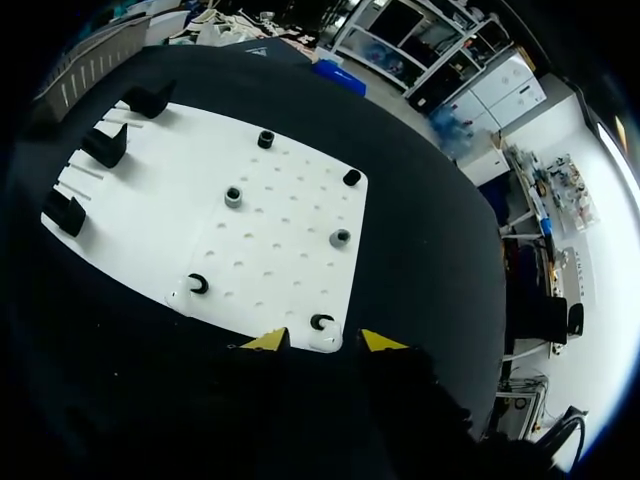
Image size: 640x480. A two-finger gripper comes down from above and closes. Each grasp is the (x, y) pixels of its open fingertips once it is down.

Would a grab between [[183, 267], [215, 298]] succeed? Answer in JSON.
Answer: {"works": true}

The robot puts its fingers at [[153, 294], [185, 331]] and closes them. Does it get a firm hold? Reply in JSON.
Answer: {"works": false, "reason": "slips"}

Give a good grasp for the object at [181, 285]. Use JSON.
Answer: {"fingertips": [[172, 270], [208, 319]]}

